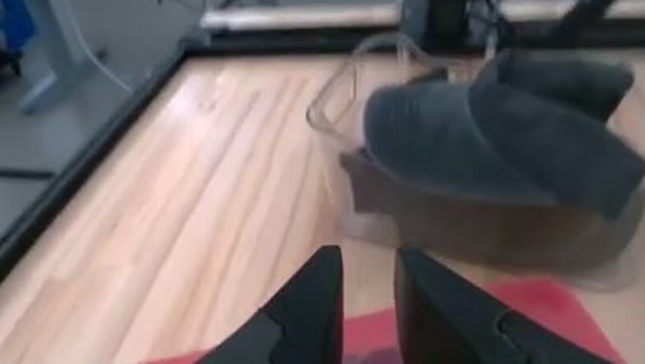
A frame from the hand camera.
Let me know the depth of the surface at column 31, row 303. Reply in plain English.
About 41.1 centimeters from the camera.
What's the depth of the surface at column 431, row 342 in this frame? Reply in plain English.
8.1 centimeters from the camera.
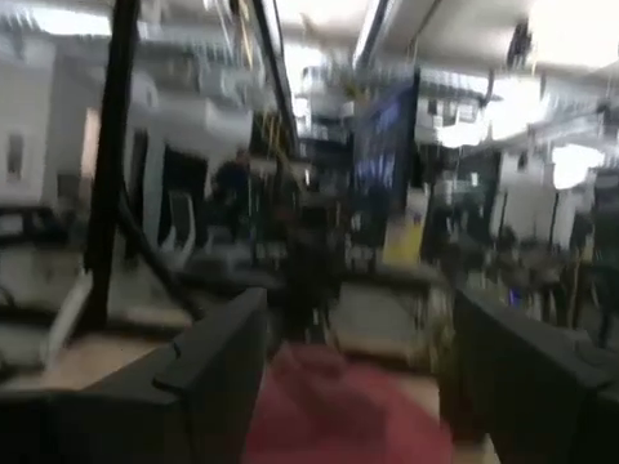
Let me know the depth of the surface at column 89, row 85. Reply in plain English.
About 510.3 centimeters from the camera.
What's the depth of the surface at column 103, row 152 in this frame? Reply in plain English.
73.7 centimeters from the camera.
